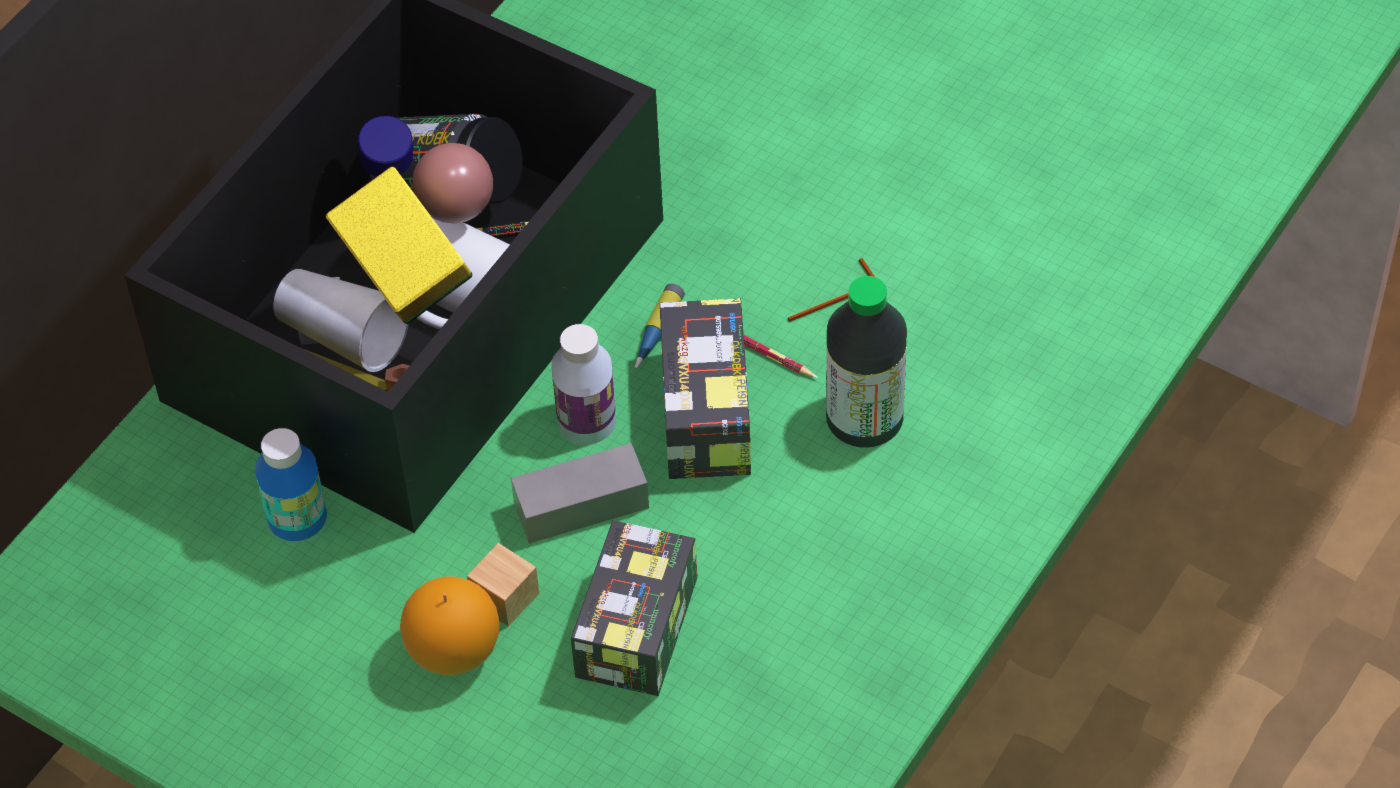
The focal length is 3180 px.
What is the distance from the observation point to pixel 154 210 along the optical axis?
2956 millimetres

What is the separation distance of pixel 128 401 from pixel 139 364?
4.0cm

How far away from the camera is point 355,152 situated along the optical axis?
9.040 ft

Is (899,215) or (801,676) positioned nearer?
(801,676)

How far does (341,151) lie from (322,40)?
1.268 ft

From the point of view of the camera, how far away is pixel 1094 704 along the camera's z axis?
3.25 meters

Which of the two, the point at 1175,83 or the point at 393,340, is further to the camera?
the point at 1175,83

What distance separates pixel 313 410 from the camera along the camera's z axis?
2.52 meters

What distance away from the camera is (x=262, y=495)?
2543 millimetres

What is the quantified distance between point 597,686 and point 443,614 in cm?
13.7

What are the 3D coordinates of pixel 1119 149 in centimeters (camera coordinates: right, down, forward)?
(36.9, -21.5, 279.8)

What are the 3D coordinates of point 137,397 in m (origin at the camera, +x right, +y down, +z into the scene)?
(-0.545, 0.003, 3.080)

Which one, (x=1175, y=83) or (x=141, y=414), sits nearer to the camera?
(x=141, y=414)

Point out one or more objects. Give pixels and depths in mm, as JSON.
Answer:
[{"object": "bottle", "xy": [865, 366], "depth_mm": 2526}, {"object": "ball", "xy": [453, 182], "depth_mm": 2605}]

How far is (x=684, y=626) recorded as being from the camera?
251.9 centimetres

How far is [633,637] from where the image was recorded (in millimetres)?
2444

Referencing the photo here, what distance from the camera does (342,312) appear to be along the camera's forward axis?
2.59 metres

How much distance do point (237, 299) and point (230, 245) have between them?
6.6 centimetres
